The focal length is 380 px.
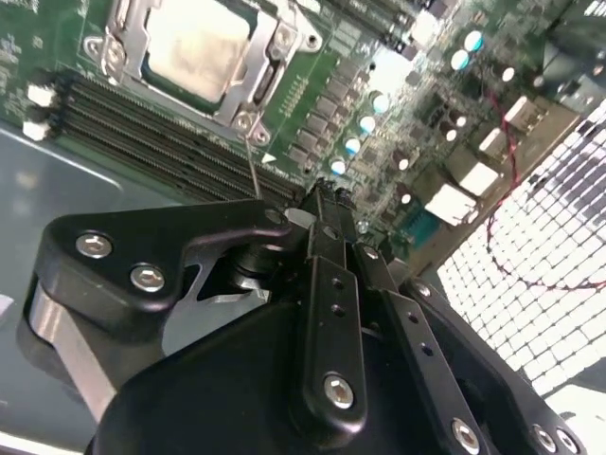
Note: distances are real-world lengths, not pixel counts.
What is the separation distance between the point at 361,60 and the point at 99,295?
166mm

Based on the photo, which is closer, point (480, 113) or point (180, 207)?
point (180, 207)

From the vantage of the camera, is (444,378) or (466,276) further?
(466,276)

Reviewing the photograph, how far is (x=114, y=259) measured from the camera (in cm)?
6.9

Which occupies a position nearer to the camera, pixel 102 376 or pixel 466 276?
pixel 102 376

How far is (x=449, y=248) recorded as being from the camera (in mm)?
207

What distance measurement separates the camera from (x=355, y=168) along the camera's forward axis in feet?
0.711

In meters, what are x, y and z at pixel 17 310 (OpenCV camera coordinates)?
(-0.218, 0.065, 0.285)

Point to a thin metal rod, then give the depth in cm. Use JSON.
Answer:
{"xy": [253, 161], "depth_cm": 21.6}

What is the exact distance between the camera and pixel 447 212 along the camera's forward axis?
7.78 inches

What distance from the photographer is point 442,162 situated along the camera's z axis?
21.2 centimetres

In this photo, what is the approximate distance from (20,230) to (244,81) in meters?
0.168

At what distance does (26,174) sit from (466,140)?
241 millimetres

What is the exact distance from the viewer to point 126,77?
0.621 feet

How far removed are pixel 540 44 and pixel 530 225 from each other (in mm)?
89

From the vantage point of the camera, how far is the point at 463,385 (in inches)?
3.74

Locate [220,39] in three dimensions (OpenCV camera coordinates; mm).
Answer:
(-38, -87, 175)

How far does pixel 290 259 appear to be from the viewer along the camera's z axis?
112mm
